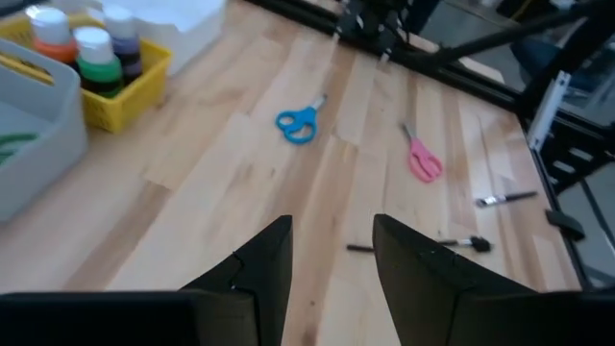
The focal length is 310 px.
> Imagine wiping the image blank with a sideways stroke beginning at the left border. Does the cap @ (92,38) vanish ahead of the centre point?
Yes
> If I tell someone standing where the camera is to look right of the pink scissors to find the cap @ (92,38), is that correct advice?
No
> Bucketing x into two bins where bin 0 is the left half, which does the pink scissors fall in, column 1 or column 0?
Column 1
> With fake shallow focus locked on the nearest part of the scene, which of the pink scissors or the cap @ (92,38) would look crisper?
The cap
